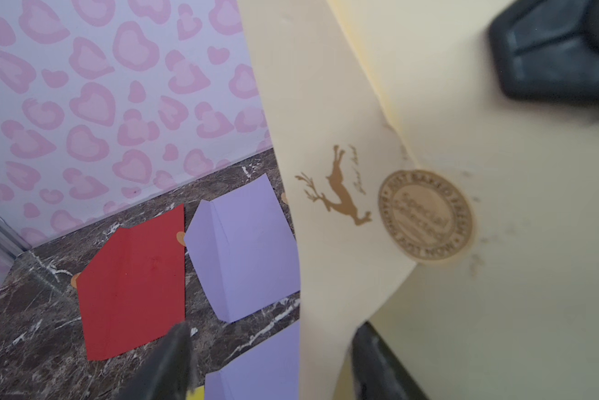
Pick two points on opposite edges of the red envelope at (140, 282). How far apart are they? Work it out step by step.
Real size: about 16.0 cm
Opposite edges: (77, 283), (184, 282)
Size in pixels = sqrt((184 - 77)^2 + (283 - 282)^2) = 107 px
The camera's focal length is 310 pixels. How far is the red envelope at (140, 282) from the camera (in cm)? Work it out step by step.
Distance = focal length * real size / size in pixels = 310 * 16.0 / 107 = 46.4 cm
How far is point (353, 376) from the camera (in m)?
0.089
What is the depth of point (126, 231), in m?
0.551
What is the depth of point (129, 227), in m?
0.560
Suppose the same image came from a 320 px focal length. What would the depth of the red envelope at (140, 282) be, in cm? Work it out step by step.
Distance = focal length * real size / size in pixels = 320 * 16.0 / 107 = 47.9 cm
